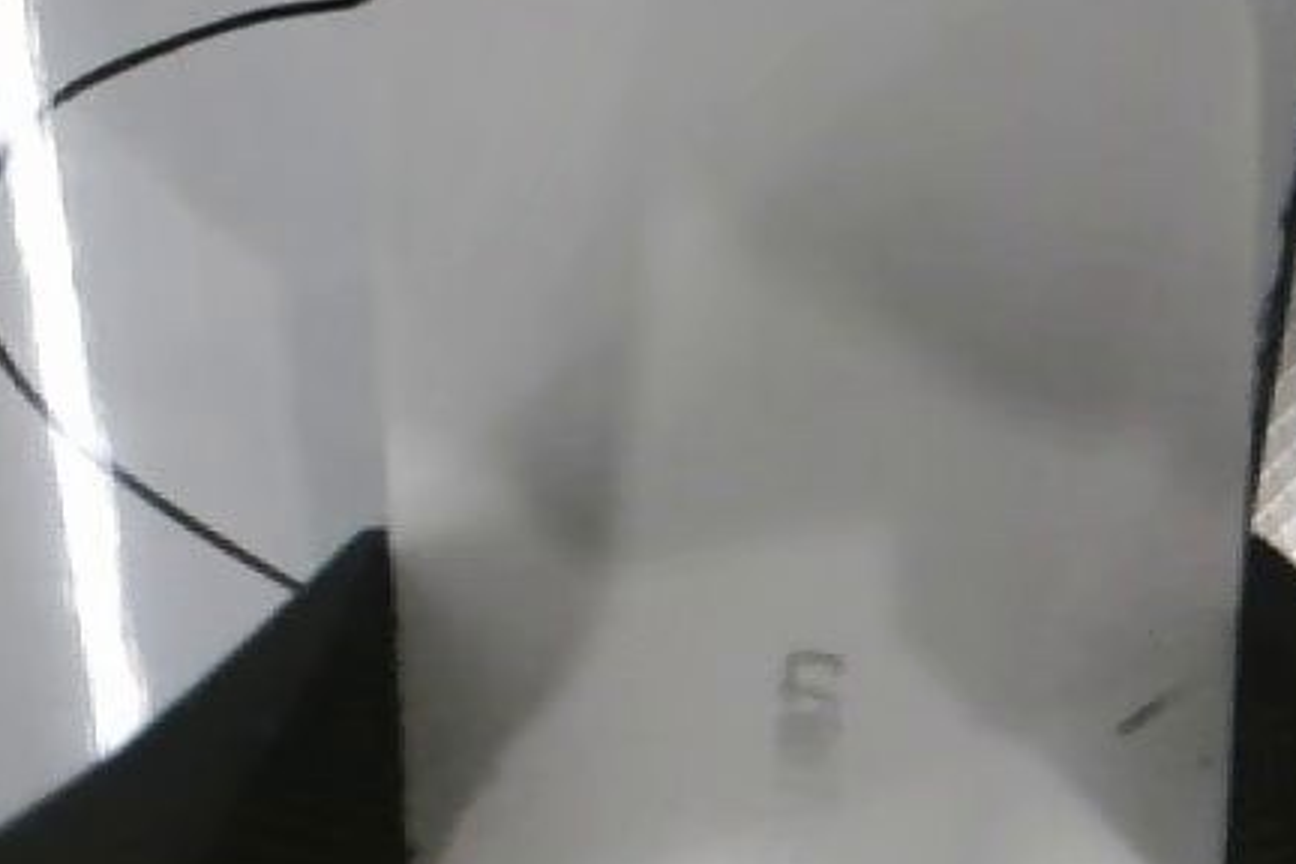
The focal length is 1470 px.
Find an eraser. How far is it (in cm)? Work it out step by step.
Location: (814, 247)
Endpoints: (388, 469), (1237, 469)
Size in the image = 1237 - 388 = 849 px
Physical size ≈ 5.9 cm
Depth = focal length * physical size / size in the image = 1470 * 5.9 / 849 = 10.2 cm
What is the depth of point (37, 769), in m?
0.18
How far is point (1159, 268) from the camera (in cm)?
9.8
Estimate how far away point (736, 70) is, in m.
0.10
